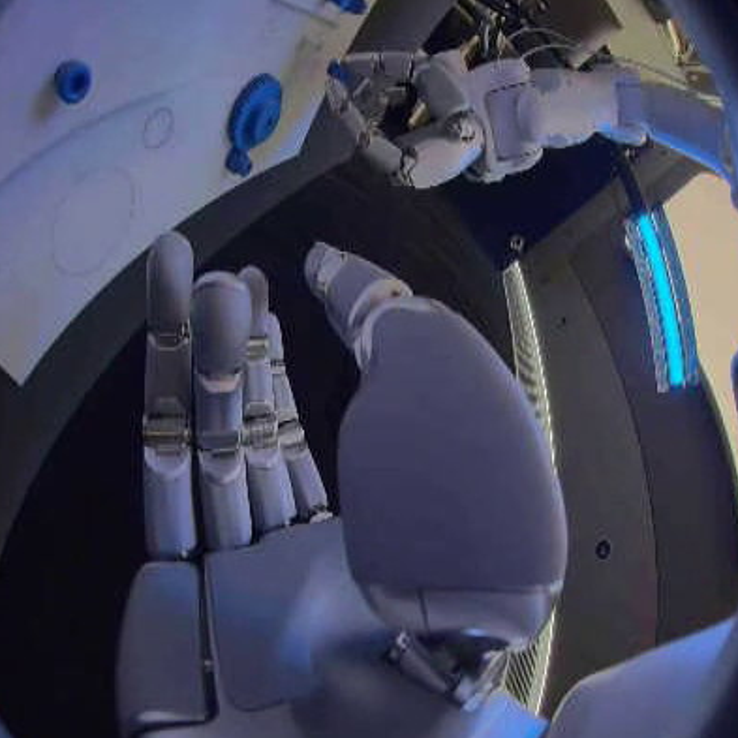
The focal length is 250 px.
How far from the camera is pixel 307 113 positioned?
0.231 metres

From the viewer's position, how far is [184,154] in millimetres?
120

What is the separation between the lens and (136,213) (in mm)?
108

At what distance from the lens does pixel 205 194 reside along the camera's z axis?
0.549 ft

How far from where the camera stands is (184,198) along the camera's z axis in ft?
0.481

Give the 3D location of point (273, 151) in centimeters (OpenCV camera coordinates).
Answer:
(-10.0, -19.6, 22.8)

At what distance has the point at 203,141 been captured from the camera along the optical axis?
12.8 cm

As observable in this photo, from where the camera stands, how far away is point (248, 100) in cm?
12.6

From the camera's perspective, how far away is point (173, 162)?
0.115 m

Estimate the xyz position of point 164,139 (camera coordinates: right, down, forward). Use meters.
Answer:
(-0.119, -0.115, 0.096)

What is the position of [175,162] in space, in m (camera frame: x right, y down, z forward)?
(-0.126, -0.115, 0.116)

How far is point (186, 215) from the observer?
0.160 metres
